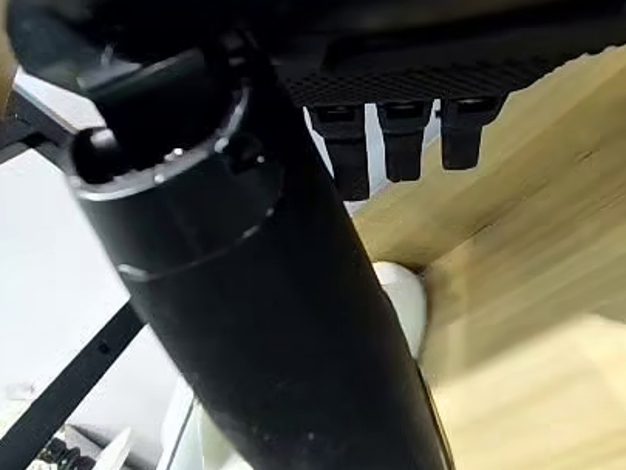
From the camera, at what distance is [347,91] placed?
7.3 cm

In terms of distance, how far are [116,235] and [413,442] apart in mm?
56

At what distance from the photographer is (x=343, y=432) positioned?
0.069m

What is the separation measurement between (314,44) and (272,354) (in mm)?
41

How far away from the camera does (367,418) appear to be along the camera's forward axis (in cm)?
6.9

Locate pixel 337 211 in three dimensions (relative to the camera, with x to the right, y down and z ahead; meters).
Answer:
(0.003, -0.003, 0.063)

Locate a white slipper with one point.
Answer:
(404, 302)

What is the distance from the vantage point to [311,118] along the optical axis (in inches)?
4.30

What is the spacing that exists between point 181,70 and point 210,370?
3.8 centimetres

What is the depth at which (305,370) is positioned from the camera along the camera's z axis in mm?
63

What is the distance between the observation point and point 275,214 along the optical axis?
56mm

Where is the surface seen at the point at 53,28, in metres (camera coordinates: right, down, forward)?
(-0.030, -0.024, 0.056)

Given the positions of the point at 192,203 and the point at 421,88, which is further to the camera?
the point at 421,88

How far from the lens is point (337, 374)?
65 mm

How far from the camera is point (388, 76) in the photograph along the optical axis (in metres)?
0.069

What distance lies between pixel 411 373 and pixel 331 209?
1.32 inches
